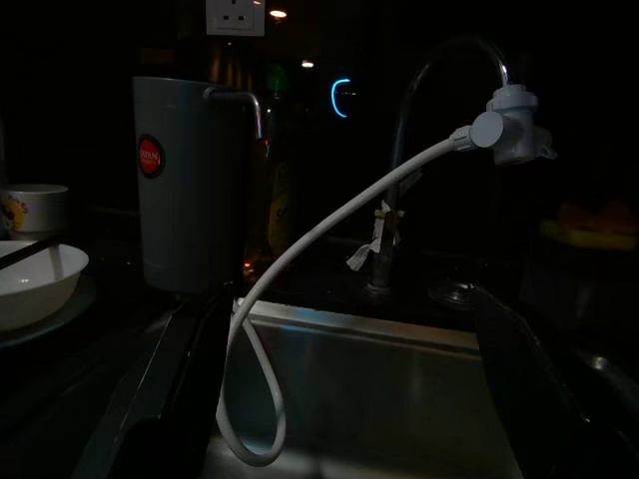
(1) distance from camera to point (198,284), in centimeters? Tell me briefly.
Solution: Estimated at 48.9 cm.
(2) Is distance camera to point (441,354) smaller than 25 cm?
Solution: No.
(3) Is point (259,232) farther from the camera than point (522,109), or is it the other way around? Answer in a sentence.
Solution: It's point (259,232).
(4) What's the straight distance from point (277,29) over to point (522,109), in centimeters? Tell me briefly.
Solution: Looks like 35.1 cm.
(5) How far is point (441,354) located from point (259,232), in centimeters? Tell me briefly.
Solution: 26.4 cm or so.
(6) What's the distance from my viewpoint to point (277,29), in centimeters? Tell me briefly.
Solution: Around 53.9 cm.
